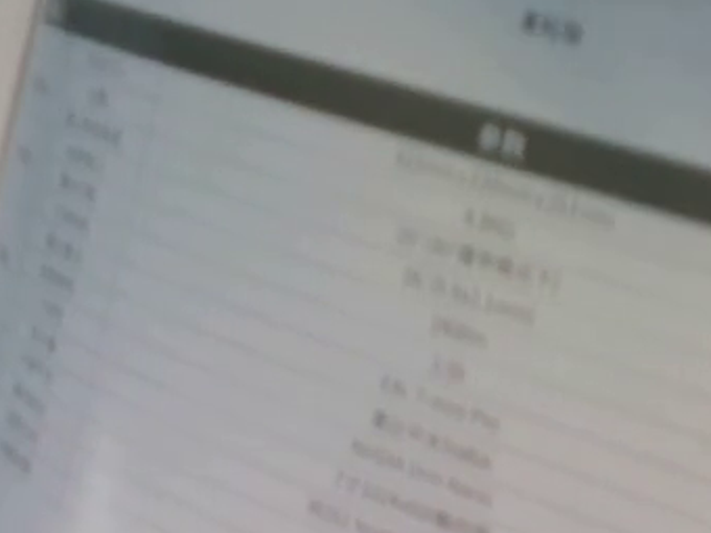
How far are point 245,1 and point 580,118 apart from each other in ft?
0.202

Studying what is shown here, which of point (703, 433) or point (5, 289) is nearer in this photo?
point (703, 433)

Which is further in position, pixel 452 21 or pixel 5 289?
pixel 5 289

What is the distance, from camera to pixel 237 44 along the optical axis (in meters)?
0.208

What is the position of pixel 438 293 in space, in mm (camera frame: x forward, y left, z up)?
(191, -12, -4)

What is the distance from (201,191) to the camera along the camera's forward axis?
0.213 m

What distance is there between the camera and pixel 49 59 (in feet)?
0.775

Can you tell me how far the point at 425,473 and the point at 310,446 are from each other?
0.78 inches

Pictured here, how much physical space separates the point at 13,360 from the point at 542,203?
0.109 m

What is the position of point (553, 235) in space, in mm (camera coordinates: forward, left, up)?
(182, -29, 5)

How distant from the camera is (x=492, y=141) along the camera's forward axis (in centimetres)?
18.6

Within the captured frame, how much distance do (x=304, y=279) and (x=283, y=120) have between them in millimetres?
26

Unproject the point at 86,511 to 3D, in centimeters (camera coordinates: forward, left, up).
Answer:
(22.5, 4.6, -4.2)

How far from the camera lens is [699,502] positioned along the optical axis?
6.88 inches

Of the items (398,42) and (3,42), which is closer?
(398,42)

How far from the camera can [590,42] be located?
0.178m

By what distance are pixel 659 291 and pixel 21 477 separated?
123mm

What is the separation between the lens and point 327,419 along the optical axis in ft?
0.657

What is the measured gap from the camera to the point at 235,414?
0.209m

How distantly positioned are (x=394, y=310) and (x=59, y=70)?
84 millimetres

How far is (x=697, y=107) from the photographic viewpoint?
171 mm
